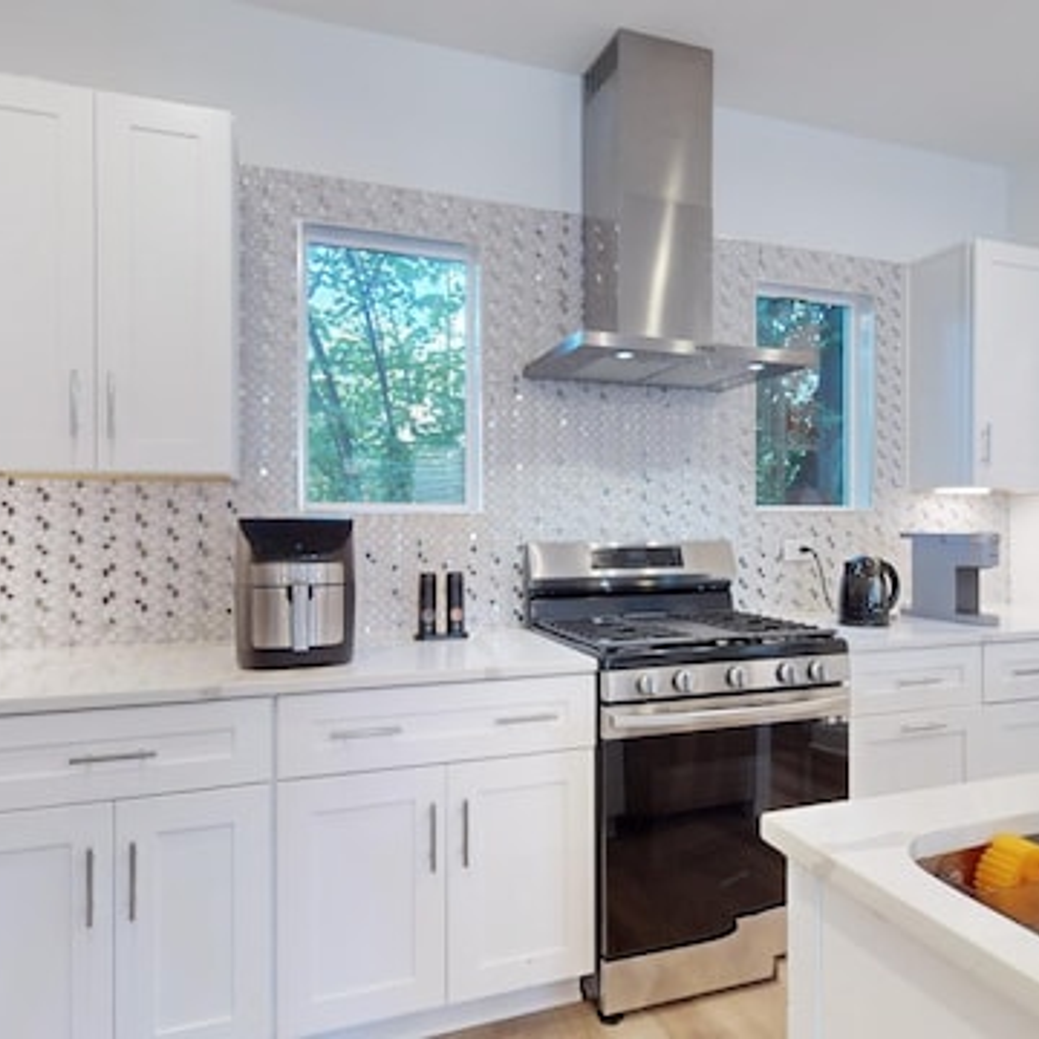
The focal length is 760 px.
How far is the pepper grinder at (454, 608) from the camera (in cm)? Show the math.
Edges: (454, 570), (456, 638)
Actual span: about 20.6 cm
Apparent span = sqrt((456 - 454)^2 + (638 - 570)^2) = 68 px
Distance from the camera = focal length * actual span / apparent span = 760 * 20.6 / 68 = 230.2 cm
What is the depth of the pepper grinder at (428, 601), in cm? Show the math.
Edges: (427, 571), (426, 640)
Actual span: about 20.7 cm
Apparent span = sqrt((427 - 426)^2 + (640 - 571)^2) = 69 px
Distance from the camera = focal length * actual span / apparent span = 760 * 20.7 / 69 = 228.0 cm
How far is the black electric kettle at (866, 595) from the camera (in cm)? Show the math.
Edges: (868, 555), (868, 627)
Actual span: about 24.3 cm
Apparent span = 627 - 555 = 72 px
Distance from the camera = focal length * actual span / apparent span = 760 * 24.3 / 72 = 256.5 cm
